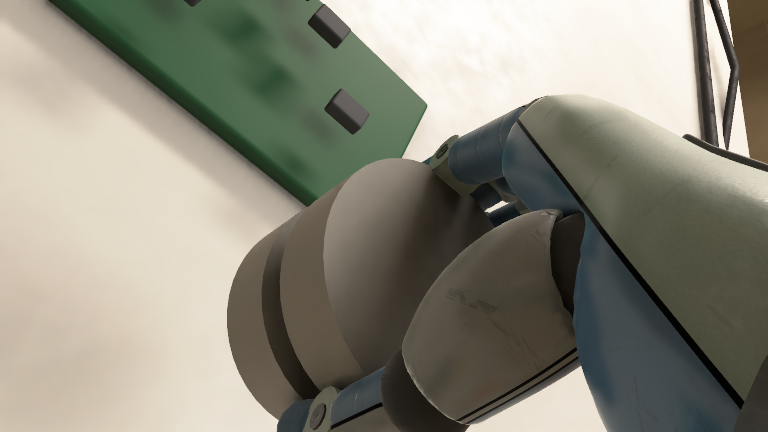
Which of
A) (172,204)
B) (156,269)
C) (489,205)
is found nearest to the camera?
(489,205)

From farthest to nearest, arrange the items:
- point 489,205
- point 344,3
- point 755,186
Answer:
point 344,3 > point 489,205 > point 755,186

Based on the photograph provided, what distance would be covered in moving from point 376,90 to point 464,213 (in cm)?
33.8

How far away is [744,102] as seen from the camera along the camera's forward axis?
3.302 m

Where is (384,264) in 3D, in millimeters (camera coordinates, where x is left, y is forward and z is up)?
(0, 125, -12)

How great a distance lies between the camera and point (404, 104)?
48.6cm

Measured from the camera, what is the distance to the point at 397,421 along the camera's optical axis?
3.65 inches

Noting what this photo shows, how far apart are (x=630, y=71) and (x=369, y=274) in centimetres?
96.5

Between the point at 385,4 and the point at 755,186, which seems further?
the point at 385,4

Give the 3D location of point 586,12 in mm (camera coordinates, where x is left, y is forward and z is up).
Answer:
(-355, 902, 357)

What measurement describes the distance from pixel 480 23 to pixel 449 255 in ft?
1.947

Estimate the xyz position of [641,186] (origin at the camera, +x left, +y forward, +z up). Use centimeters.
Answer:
(-3.4, 6.8, 0.4)

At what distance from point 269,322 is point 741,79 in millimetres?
4237

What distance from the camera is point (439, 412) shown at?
3.51 inches

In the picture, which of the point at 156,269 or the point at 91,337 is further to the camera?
the point at 156,269

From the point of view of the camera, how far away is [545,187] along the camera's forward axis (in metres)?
0.090

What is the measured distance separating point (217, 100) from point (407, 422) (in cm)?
32.2

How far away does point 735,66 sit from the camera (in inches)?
48.95

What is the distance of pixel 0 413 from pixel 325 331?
0.231 m

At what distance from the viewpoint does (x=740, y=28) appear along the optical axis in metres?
4.283

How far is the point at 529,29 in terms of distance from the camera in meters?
0.743

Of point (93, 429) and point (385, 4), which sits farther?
point (385, 4)

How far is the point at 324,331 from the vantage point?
0.114 m
